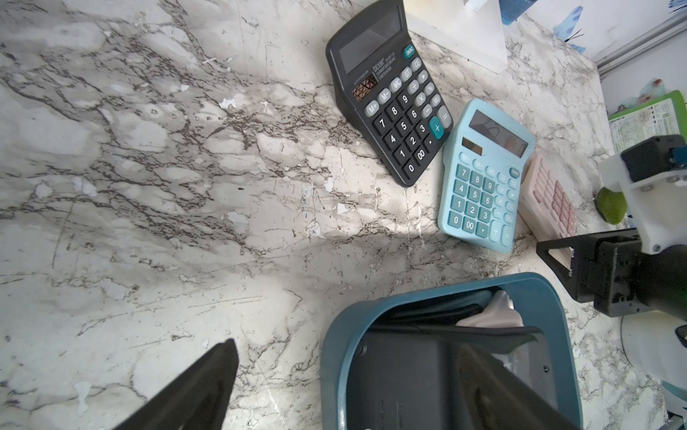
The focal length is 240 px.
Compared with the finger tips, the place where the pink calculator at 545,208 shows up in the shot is higher.
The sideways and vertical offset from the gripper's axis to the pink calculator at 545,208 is 26.0 centimeters right and 4.3 centimeters down.
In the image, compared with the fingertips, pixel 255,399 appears lower.
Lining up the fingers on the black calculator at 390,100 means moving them 4.3 centimeters right and 7.8 centimeters up.
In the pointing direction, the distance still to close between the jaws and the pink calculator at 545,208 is 22.6 centimeters.
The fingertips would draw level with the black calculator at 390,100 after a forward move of 20.1 centimeters.
